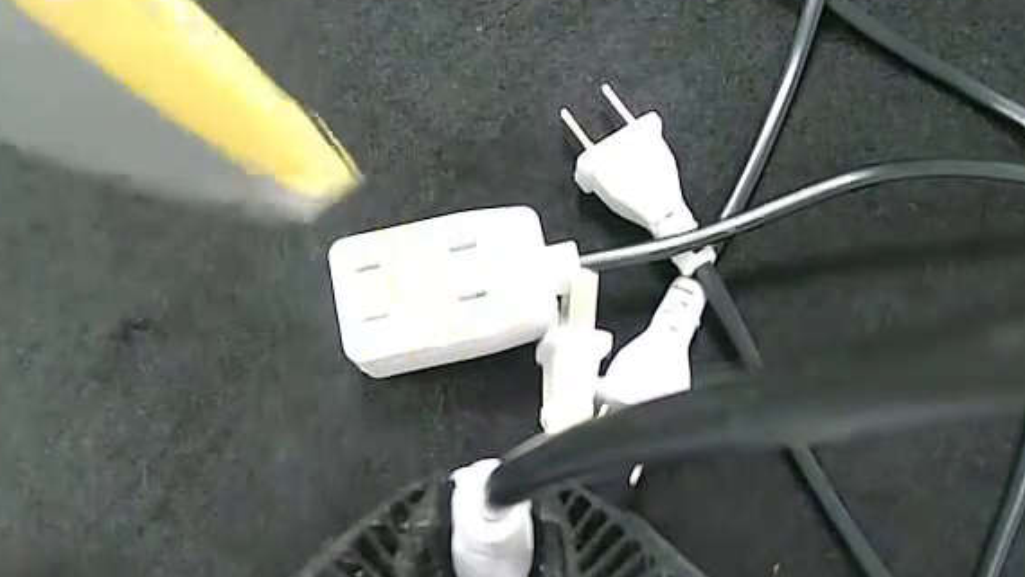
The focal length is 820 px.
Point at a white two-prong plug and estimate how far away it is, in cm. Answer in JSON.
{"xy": [488, 574], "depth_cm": 12.1}
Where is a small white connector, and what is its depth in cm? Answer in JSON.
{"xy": [574, 353], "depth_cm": 18.2}
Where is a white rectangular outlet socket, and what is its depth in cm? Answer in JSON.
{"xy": [450, 290], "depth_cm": 18.0}
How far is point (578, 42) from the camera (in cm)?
21.8
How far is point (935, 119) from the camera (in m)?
0.212
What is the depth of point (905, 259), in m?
0.204
